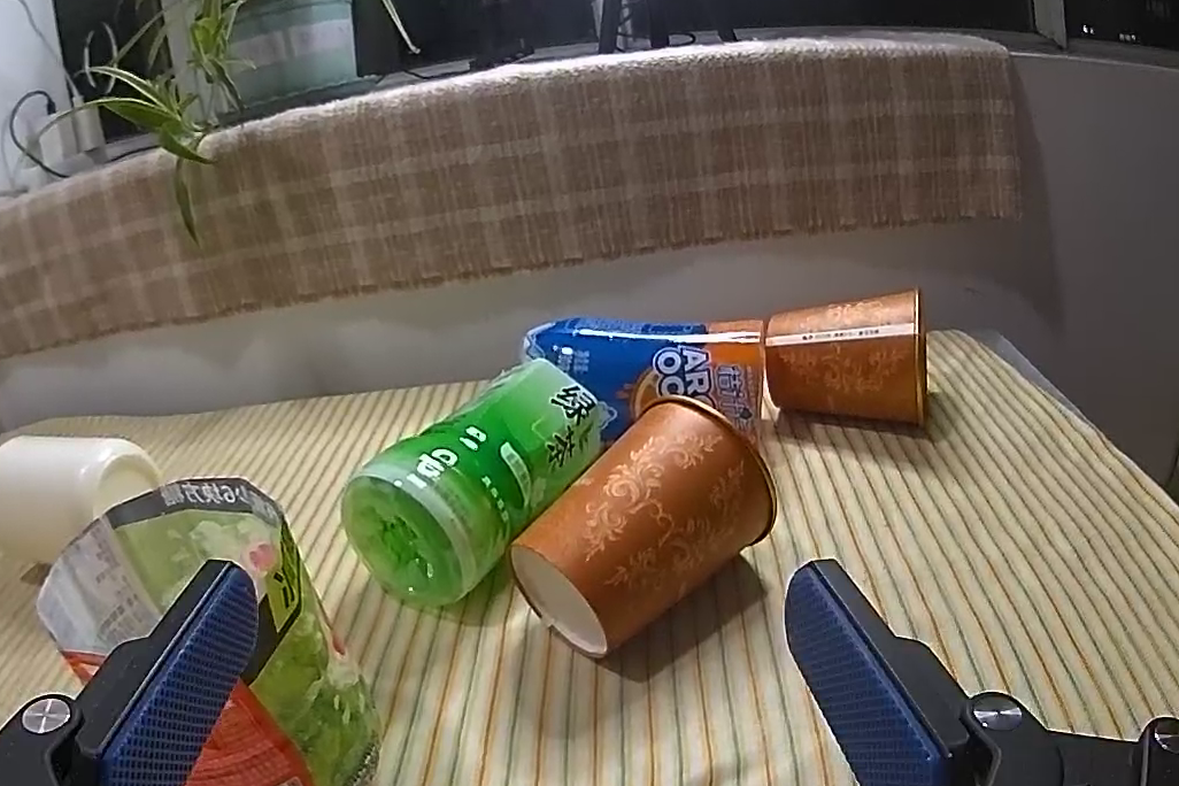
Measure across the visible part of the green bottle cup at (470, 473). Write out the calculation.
Actual size ≈ 12.9 cm
Endpoints: (371, 573), (570, 374)
Apparent size = √((570 − 371)² + (573 − 374)²) = 281 px
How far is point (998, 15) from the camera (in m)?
1.001
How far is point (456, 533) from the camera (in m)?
0.253
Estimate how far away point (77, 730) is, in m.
0.063
